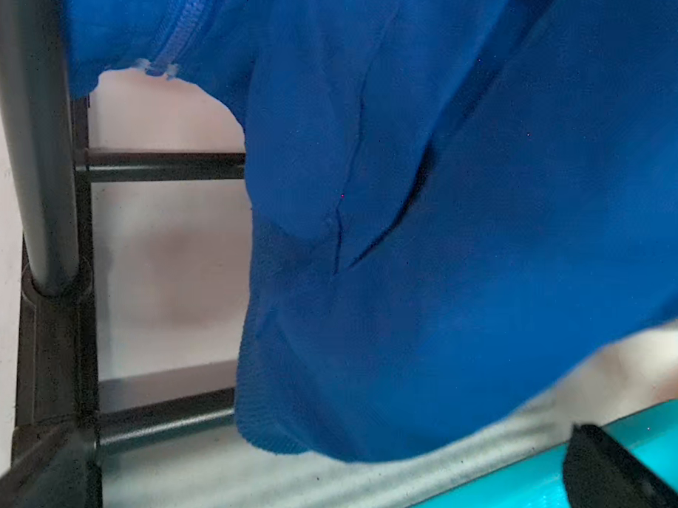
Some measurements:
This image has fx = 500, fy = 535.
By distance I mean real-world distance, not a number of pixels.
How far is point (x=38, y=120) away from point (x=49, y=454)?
0.12 metres
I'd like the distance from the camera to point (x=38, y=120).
0.17 metres
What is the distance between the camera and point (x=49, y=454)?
0.09 metres
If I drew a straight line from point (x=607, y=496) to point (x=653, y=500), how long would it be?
0.01 metres
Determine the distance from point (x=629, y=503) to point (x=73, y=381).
0.24 metres
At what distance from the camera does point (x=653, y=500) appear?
0.08 metres
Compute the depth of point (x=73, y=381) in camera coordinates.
0.25 metres
